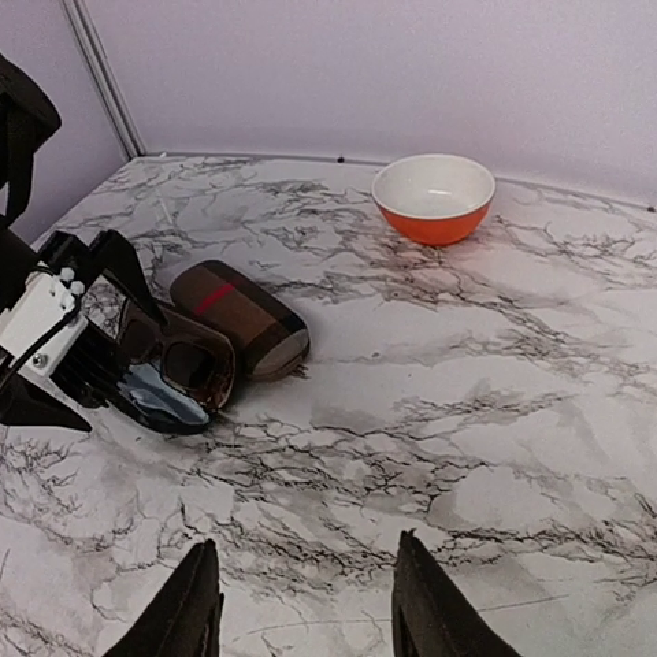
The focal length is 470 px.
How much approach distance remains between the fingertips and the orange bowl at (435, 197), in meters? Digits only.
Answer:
0.401
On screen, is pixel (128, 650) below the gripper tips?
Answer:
yes
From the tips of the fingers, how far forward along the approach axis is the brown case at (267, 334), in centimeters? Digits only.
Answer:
25.3
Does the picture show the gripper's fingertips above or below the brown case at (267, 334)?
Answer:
below
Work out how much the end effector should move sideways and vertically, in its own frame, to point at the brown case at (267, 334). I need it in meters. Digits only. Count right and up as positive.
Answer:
(-0.025, -0.074)
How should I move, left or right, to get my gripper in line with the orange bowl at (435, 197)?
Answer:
right
